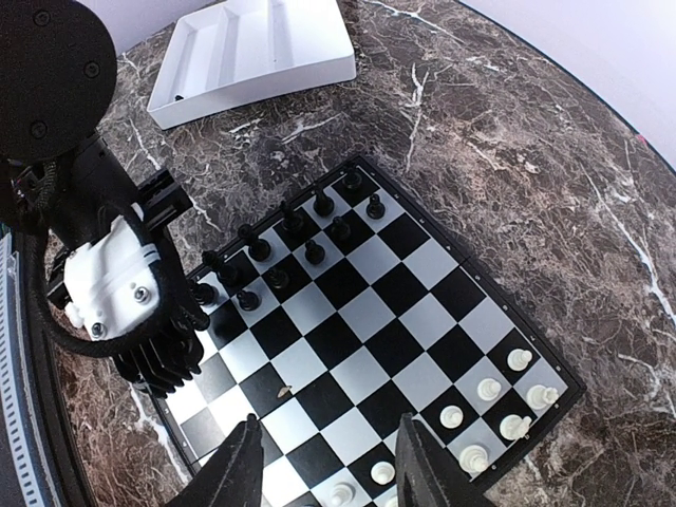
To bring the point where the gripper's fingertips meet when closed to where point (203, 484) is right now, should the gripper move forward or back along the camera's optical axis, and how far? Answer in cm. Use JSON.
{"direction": "back", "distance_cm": 3.2}

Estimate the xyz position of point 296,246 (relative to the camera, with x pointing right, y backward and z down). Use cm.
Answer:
(-2.6, -29.7, -0.6)

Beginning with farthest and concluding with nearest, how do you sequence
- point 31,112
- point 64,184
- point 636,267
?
1. point 636,267
2. point 64,184
3. point 31,112

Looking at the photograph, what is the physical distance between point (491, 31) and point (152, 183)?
0.476m

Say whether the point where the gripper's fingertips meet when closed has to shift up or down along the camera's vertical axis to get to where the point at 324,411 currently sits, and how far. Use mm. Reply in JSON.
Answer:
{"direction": "down", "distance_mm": 59}

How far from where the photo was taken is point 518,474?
0.685 feet

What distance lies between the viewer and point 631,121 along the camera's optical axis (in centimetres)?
32.1

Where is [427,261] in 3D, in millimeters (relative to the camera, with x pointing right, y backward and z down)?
(77, -274, 6)

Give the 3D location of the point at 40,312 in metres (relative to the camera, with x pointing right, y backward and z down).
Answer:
(-0.114, -0.111, 0.023)

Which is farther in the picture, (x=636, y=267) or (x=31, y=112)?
(x=636, y=267)

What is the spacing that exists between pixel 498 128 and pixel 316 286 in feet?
0.819

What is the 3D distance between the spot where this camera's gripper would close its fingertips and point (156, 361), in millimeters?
74

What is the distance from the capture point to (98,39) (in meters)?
0.086

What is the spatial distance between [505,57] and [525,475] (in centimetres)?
45.8

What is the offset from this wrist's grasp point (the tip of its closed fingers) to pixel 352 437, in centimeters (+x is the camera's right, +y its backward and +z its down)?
(1.7, -13.6, 7.5)

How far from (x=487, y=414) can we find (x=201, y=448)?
0.214 m

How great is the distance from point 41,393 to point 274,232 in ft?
1.069

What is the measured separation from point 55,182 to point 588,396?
14.74 inches

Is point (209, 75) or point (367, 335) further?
point (209, 75)

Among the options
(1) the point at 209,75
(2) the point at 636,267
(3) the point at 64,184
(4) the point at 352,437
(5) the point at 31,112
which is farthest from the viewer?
(1) the point at 209,75

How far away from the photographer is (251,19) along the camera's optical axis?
50.6 cm

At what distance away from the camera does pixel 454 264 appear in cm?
26.9

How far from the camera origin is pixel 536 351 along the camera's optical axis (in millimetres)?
230

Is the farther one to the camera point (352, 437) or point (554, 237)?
point (554, 237)

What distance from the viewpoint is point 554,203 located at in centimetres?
29.1

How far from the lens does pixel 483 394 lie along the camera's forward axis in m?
0.222

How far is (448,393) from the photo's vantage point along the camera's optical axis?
231mm
